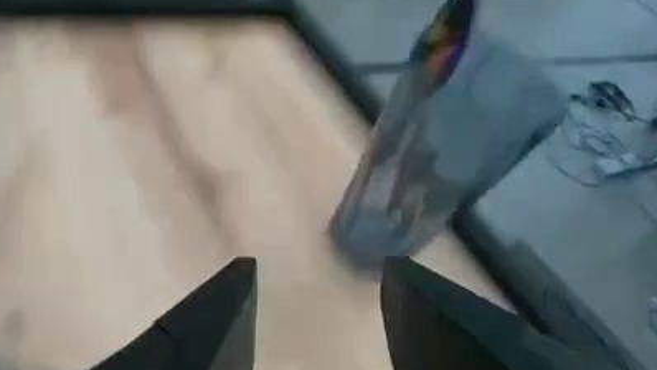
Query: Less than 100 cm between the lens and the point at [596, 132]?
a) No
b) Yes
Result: a) No
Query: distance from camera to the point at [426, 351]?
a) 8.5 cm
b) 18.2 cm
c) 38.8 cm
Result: a) 8.5 cm
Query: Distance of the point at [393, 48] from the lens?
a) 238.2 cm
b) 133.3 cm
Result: a) 238.2 cm
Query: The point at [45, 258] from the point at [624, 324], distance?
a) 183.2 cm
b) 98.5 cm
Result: a) 183.2 cm
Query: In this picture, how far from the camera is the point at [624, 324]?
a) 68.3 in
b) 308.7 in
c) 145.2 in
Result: a) 68.3 in
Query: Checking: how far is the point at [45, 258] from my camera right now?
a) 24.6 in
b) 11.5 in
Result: b) 11.5 in
